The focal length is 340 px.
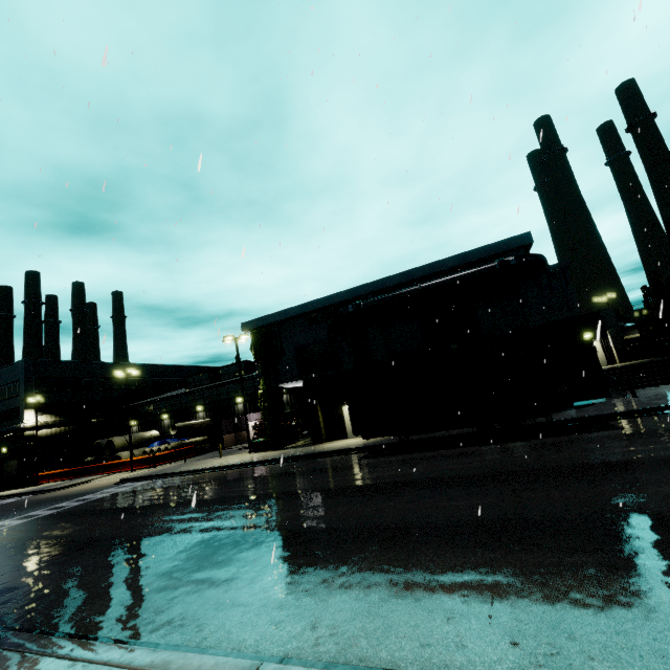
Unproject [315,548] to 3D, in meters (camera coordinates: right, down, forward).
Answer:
(-0.42, 4.63, 7.27)

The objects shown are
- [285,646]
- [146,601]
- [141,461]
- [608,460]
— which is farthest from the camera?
[141,461]

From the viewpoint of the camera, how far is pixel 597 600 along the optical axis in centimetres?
415

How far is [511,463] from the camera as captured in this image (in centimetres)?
1100

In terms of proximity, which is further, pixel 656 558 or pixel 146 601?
pixel 146 601

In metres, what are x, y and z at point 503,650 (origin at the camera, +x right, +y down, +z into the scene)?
(1.84, 3.46, 3.67)

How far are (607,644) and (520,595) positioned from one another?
3.63 feet

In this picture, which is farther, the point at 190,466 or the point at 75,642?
the point at 190,466

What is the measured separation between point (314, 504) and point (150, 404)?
4281cm

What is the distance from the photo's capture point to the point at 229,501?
42.9 feet

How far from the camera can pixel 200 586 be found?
649 cm

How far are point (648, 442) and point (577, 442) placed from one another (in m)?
2.02

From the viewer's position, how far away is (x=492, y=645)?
3.77 metres

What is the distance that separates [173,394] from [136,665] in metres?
46.0

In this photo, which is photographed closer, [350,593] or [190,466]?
[350,593]

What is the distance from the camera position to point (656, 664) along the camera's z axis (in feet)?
10.4

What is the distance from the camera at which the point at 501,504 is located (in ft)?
25.4

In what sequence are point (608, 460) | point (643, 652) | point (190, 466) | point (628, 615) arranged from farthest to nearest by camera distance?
point (190, 466) > point (608, 460) > point (628, 615) > point (643, 652)

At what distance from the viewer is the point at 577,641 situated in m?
3.61

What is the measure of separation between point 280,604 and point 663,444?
457 inches

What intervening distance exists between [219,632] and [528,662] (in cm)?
411

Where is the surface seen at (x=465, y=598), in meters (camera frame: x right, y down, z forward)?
(1.81, 3.67, 4.66)

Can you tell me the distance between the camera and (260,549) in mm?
7801
